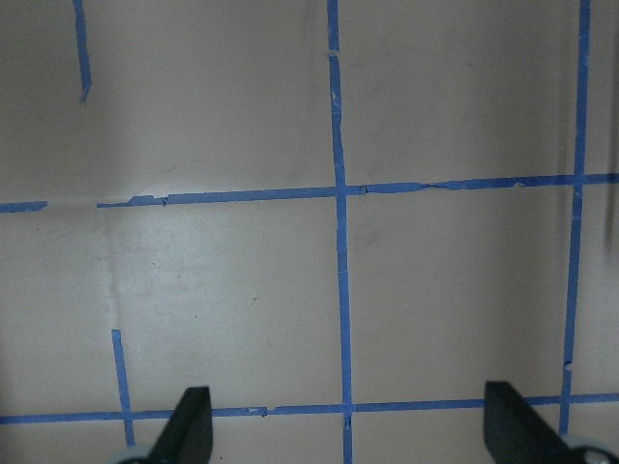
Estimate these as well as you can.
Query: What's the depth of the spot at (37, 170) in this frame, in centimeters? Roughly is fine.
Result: It's 46 cm away.
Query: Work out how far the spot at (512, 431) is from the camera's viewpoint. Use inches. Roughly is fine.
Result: Roughly 5 in from the viewpoint.
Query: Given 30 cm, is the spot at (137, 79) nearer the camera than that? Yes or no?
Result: No.
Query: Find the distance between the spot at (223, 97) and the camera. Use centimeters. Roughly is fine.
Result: Somewhere near 44 cm.
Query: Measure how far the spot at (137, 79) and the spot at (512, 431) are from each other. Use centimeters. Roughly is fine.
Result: About 44 cm apart.
